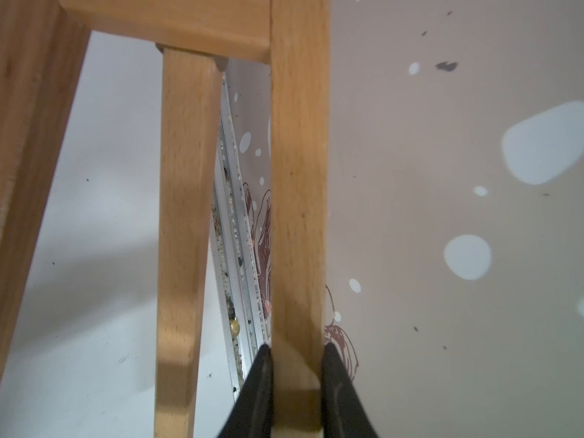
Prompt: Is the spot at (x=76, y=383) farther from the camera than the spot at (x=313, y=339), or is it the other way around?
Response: the spot at (x=76, y=383)

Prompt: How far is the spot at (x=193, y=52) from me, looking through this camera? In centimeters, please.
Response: 8.8 centimetres

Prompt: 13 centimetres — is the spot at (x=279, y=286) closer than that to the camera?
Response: yep

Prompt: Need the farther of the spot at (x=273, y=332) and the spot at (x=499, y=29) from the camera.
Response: the spot at (x=499, y=29)

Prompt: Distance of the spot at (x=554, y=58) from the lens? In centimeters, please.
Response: 10.8 centimetres

